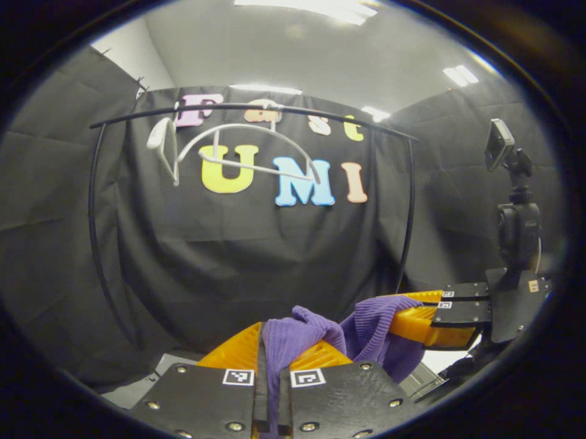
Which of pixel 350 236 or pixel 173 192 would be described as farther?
pixel 350 236

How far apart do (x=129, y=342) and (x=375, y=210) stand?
1.884m

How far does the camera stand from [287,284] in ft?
3.439

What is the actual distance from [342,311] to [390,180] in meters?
1.061

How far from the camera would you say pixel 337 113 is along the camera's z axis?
130.9cm

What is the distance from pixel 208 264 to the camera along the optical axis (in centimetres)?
93.8

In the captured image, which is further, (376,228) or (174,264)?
(376,228)

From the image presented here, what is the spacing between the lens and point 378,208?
1.266 meters

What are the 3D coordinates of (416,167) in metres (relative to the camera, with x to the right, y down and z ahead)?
(0.764, -0.352, 0.982)

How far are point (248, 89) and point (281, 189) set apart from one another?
0.900 m

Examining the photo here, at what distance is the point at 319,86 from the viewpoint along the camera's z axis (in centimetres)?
208.5

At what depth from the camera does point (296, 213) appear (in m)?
1.096

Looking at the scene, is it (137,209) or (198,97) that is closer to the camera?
(137,209)

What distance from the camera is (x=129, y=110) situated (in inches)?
29.02

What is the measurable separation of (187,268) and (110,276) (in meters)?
0.476

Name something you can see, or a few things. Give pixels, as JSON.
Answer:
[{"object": "purple garment", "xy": [366, 335]}]

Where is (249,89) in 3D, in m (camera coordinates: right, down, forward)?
(-0.272, -1.065, 1.081)

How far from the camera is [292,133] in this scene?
116.3 centimetres
